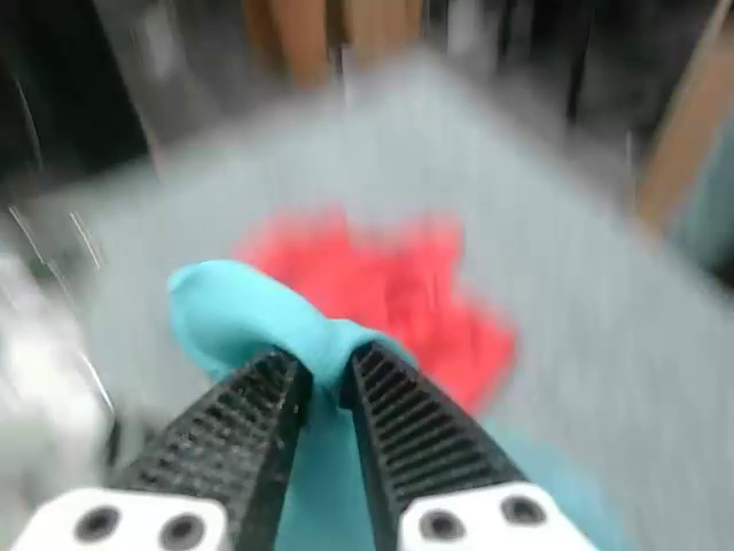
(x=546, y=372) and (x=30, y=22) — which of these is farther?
(x=30, y=22)

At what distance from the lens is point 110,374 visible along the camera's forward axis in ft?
1.508

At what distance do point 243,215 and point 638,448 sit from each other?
445 mm

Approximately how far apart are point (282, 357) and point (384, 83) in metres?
0.738

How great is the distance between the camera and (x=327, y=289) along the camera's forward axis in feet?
1.642

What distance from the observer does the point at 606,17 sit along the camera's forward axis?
1.992m

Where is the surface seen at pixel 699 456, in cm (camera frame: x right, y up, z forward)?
(24.5, -13.5, 37.7)

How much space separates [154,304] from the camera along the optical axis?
51.2cm

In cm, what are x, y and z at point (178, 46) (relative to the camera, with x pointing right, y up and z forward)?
(-76.8, 94.4, 221.1)

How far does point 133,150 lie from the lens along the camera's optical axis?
1509 mm

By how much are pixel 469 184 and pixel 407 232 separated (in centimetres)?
11.1

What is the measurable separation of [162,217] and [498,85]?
1503mm

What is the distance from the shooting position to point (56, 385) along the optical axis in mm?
454

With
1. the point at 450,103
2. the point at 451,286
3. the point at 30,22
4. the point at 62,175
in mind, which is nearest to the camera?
the point at 451,286

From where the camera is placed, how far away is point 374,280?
1.658 feet

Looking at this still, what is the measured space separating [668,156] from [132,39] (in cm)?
214.8

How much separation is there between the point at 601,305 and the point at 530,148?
25.6 cm

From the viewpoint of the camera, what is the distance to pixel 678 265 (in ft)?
1.661

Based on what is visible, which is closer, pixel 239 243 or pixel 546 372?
pixel 546 372

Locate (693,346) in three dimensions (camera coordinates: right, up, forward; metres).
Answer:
(0.282, -0.064, 0.442)

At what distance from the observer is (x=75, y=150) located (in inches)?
55.72

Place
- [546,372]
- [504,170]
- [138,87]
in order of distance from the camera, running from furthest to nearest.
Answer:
1. [138,87]
2. [504,170]
3. [546,372]

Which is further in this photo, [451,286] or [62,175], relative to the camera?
[62,175]
